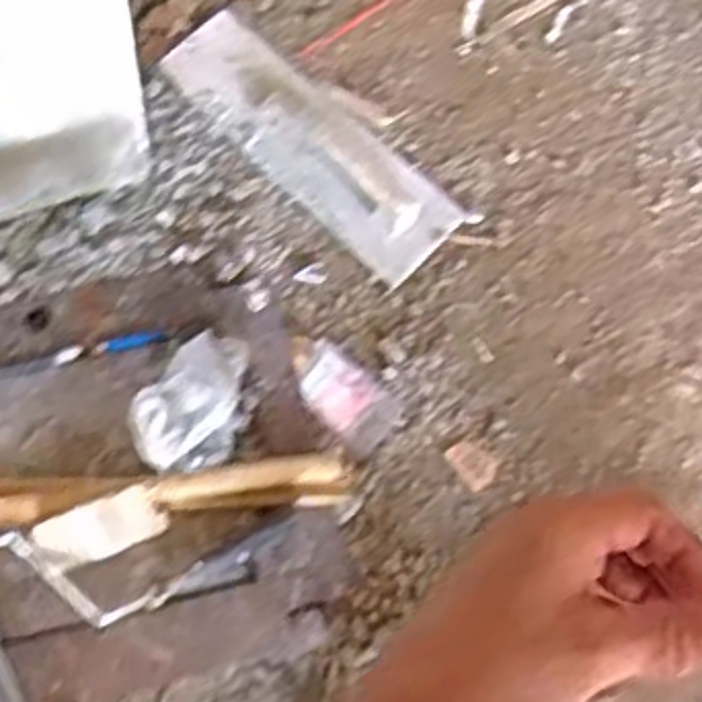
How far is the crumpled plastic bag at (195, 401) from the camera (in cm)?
113.8
